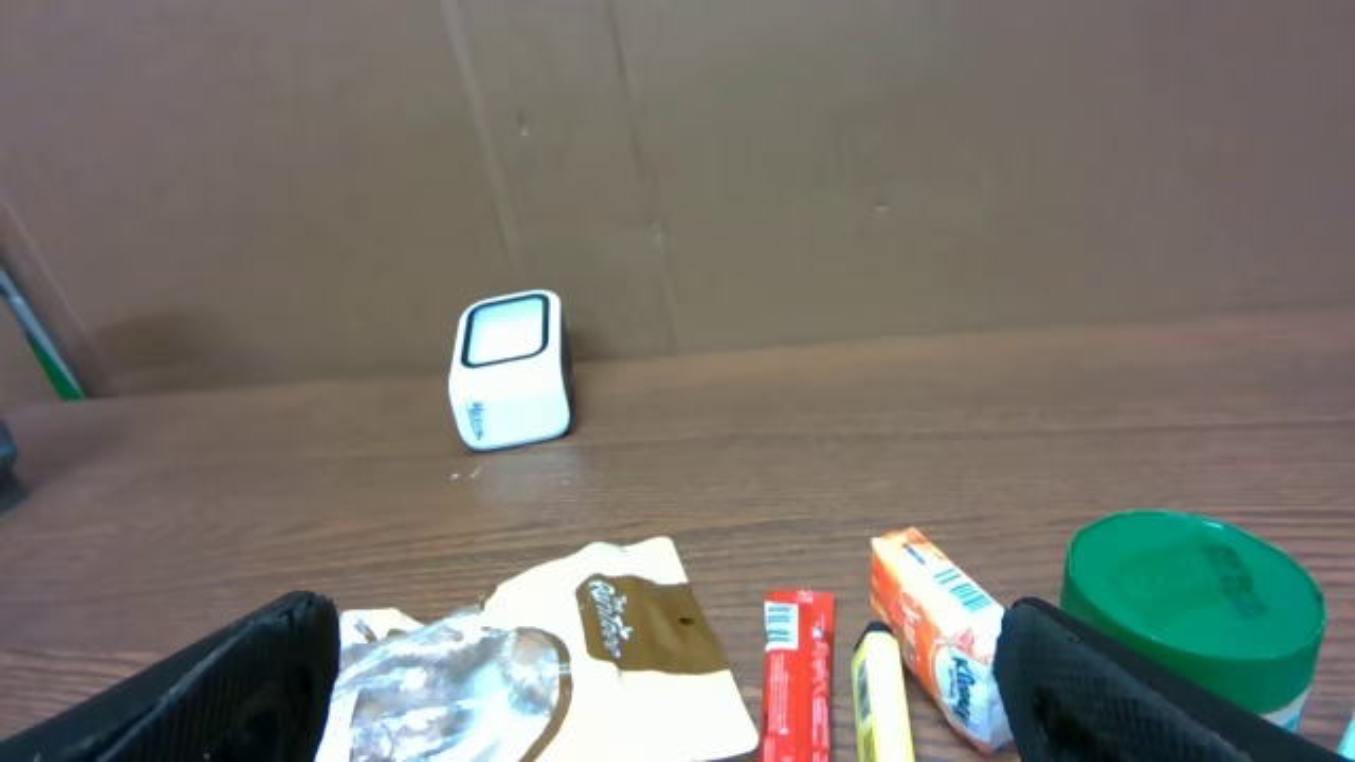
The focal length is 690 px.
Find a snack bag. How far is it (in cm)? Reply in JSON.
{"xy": [934, 604], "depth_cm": 26.5}
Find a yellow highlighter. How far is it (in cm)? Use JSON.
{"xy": [877, 663], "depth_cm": 27.7}
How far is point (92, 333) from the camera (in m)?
0.83
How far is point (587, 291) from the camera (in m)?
0.65
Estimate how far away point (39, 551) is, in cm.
52.9
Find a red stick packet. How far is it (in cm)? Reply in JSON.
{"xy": [797, 610], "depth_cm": 32.9}
